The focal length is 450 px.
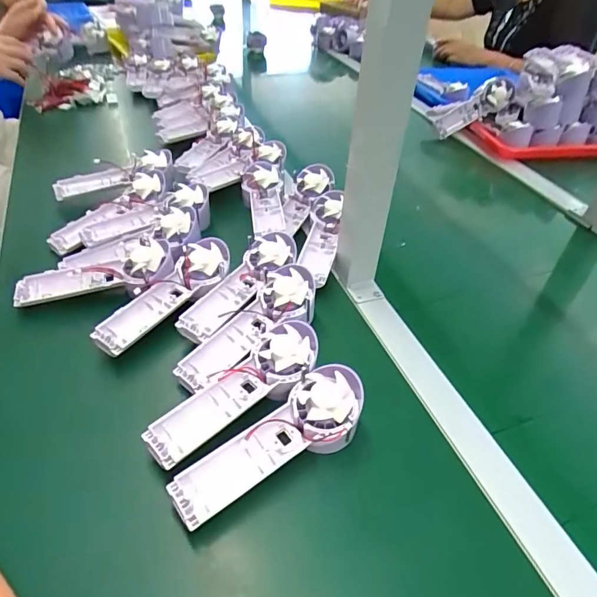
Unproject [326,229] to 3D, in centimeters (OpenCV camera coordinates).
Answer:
(3.8, -9.2, 60.3)

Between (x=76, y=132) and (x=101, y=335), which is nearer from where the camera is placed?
(x=101, y=335)

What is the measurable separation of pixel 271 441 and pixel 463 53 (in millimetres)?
1334

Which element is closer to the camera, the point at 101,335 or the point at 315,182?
the point at 101,335

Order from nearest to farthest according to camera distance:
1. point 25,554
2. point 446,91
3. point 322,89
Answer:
point 25,554
point 446,91
point 322,89

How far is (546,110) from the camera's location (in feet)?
2.861

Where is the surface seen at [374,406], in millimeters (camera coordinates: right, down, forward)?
(70, 100, 414)

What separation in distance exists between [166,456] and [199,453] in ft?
0.085

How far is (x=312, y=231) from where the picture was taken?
614mm

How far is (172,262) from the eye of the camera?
52.2 centimetres

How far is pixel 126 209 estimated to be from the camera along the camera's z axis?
0.616m

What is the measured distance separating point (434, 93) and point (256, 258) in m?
0.704

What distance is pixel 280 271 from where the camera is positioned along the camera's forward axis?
0.504 meters

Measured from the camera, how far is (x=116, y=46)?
1.216 metres

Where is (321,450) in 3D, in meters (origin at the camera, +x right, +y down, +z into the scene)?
(0.020, 0.133, 0.391)

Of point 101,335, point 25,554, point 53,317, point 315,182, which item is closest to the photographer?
point 25,554

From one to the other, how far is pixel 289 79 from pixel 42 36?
52.66 inches

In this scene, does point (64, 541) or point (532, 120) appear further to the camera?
point (532, 120)

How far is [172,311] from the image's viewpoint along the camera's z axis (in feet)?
1.610

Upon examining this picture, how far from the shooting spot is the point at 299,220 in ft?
2.102

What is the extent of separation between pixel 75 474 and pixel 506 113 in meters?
0.986

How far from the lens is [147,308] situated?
492mm

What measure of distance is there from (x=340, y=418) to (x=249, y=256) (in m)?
0.247
